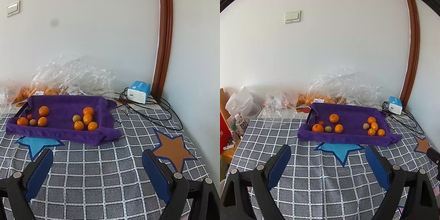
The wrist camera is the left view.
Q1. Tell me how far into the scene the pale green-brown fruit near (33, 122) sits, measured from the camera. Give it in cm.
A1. Looks like 36.1 cm.

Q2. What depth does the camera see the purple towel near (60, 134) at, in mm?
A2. About 329 mm from the camera.

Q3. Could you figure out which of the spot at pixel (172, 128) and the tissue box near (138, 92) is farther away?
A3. Looks like the tissue box near (138, 92).

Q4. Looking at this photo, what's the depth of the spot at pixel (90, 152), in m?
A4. Approximately 0.313 m.

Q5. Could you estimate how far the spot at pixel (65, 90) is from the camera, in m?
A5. Depth: 0.522 m.

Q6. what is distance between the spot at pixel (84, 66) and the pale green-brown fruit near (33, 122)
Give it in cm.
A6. approx 35.4 cm

